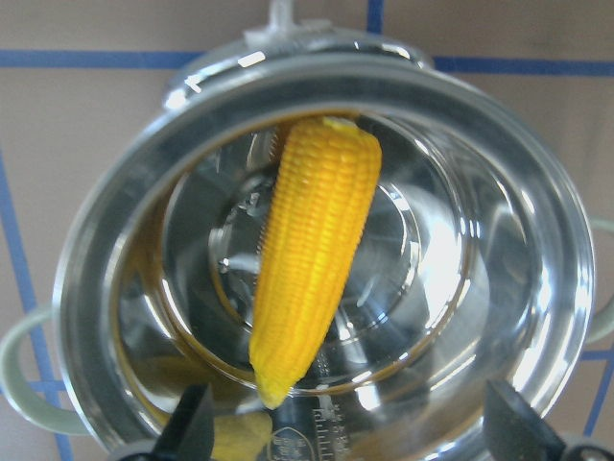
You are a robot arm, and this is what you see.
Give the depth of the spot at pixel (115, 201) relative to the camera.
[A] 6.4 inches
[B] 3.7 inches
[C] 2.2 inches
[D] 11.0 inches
A

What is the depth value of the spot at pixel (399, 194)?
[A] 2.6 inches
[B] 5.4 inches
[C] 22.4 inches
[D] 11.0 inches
D

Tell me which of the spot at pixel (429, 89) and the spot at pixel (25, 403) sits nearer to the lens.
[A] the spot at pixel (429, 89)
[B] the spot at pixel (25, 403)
A

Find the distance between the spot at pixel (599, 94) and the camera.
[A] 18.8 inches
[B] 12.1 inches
B

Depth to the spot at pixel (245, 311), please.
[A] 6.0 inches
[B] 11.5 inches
B

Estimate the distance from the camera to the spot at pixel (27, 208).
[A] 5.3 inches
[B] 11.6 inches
B

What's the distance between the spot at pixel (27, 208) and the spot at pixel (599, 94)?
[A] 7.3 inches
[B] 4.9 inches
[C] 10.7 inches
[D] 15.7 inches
D

